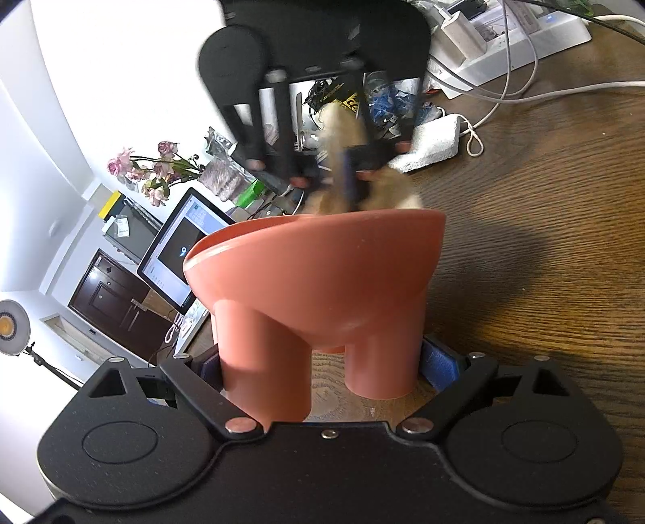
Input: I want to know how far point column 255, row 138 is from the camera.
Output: The depth is 17.4 centimetres.
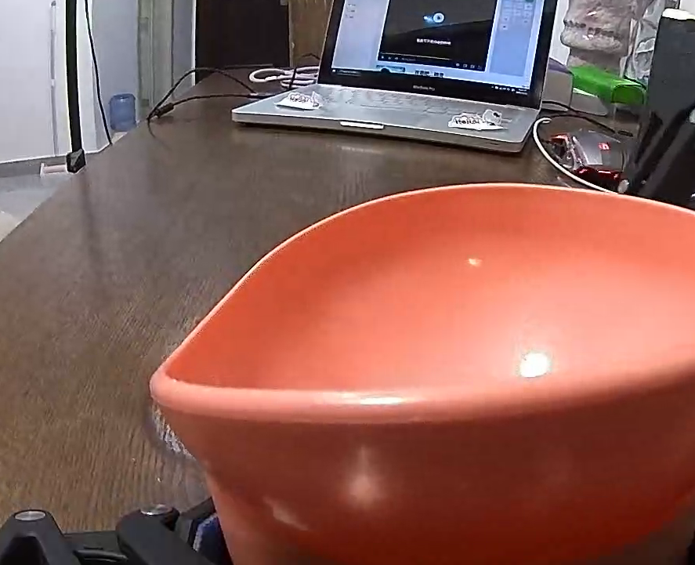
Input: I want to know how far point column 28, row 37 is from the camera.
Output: The depth is 237.2 centimetres.
